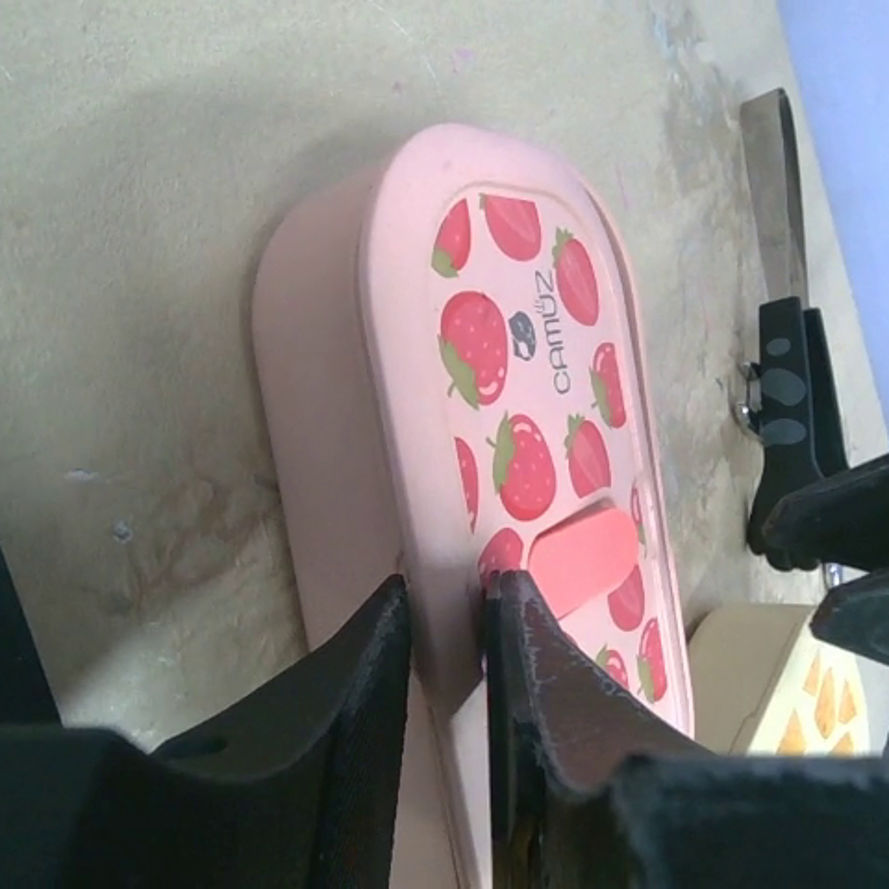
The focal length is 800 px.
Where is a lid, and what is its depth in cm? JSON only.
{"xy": [504, 347], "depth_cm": 15.9}
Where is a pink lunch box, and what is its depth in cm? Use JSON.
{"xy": [443, 313], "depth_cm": 14.6}
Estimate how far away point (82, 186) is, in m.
0.15
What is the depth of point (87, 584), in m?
0.15
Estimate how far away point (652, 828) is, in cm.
3.3
